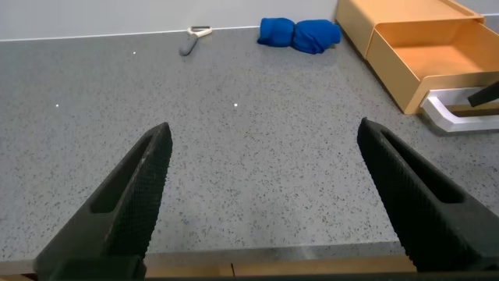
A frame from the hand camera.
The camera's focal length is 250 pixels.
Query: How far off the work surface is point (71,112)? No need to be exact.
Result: It's 0cm up.
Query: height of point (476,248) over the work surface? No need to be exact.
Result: Its height is 19cm.
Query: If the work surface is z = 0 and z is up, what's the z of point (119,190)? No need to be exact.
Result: Its height is 19cm.
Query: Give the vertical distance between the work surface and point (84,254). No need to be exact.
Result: Its height is 20cm.
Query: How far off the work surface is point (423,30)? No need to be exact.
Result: Its height is 5cm.
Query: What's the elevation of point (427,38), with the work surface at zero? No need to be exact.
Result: Its height is 4cm.
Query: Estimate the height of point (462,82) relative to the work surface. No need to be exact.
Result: It's 5cm up.
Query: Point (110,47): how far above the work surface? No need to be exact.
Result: It's 0cm up.
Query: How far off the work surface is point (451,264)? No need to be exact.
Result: It's 19cm up.
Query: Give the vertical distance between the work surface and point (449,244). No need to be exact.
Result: It's 19cm up.
